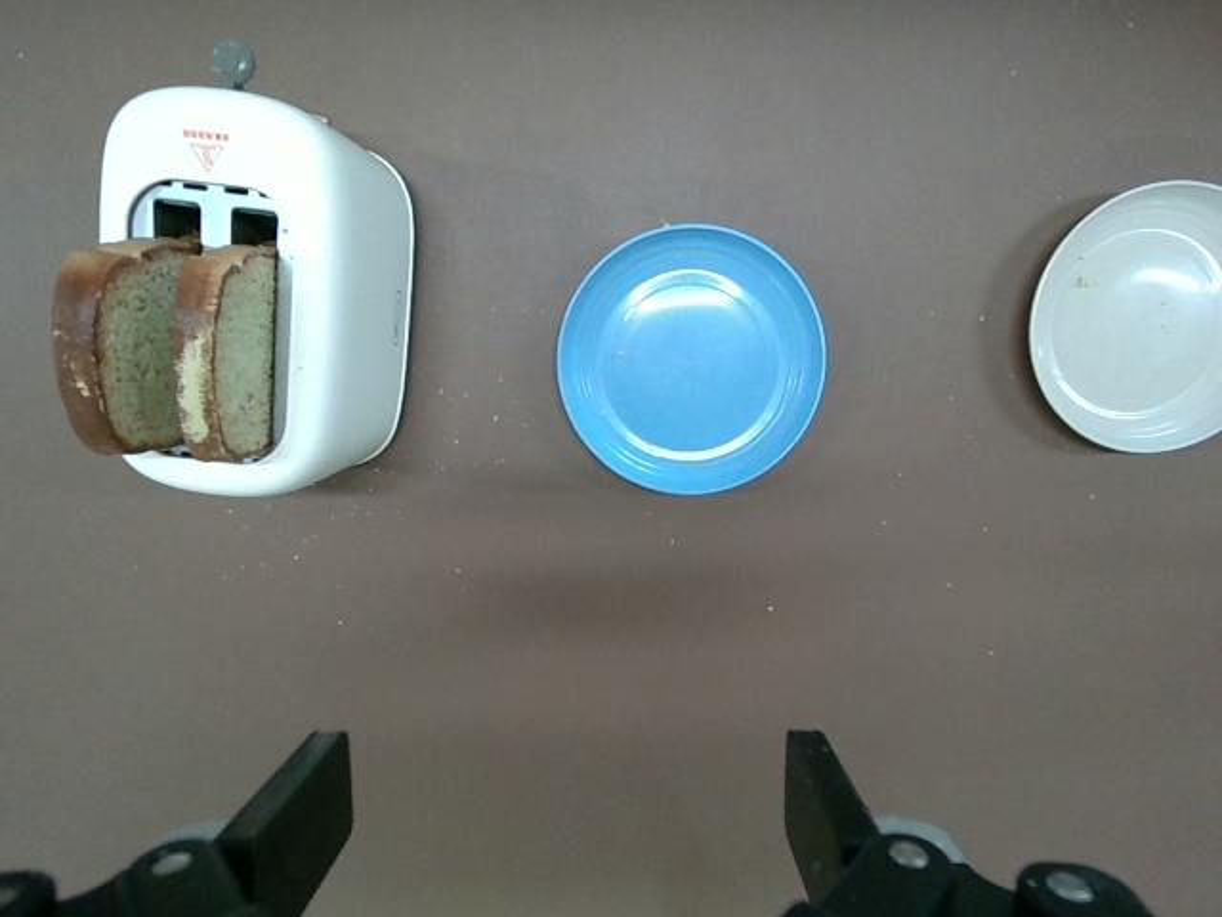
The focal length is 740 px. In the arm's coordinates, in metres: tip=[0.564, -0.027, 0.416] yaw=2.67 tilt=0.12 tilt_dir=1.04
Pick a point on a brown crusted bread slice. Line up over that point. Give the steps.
Brown crusted bread slice: at (111, 325)
Where the gripper would land: (607, 436)
Offset right in the image ~ -0.223 m
Offset up in the image ~ 0.093 m
Image right, in the arm's axes = (cos(yaw), sin(yaw)) = (cos(2.67), sin(2.67)) = (-0.891, 0.454)
Image up, in the arm's axes = (-sin(yaw), cos(yaw)) = (-0.454, -0.891)
Move = offset right * image right + offset up * image up = -0.223 * (-0.891, 0.454) + 0.093 * (-0.454, -0.891) = (0.156, -0.184) m
Goal = tip + move = (0.564, -0.027) + (0.156, -0.184) = (0.720, -0.211) m
Length of the move = sqrt(0.156**2 + (-0.184)**2) = 0.241 m
Lined up before moving (within 0.02 m)? 0.241 >= 0.02, so no
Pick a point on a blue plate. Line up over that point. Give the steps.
Blue plate: at (694, 348)
Where the gripper would land: (607, 436)
Offset right in the image ~ 0.067 m
Offset up in the image ~ 0.064 m
Image right, in the arm's axes = (cos(yaw), sin(yaw)) = (cos(2.67), sin(2.67)) = (-0.891, 0.454)
Image up, in the arm's axes = (-sin(yaw), cos(yaw)) = (-0.454, -0.891)
Move = offset right * image right + offset up * image up = 0.067 * (-0.891, 0.454) + 0.064 * (-0.454, -0.891) = (-0.089, -0.027) m
Goal = tip + move = (0.564, -0.027) + (-0.089, -0.027) = (0.475, -0.054) m
Length of the move = sqrt((-0.089)**2 + (-0.027)**2) = 0.093 m
Lined up before moving (within 0.02 m)? 0.093 >= 0.02, so no
